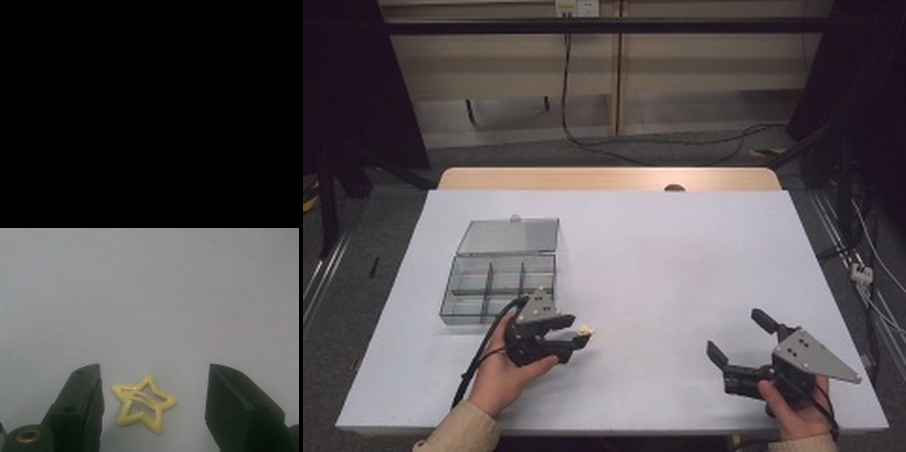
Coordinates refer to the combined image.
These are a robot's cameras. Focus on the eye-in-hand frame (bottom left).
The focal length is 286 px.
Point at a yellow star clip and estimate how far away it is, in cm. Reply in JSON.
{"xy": [144, 402], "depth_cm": 13.6}
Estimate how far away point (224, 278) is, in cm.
20.1
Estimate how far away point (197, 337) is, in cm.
16.6
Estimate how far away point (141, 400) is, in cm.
13.7
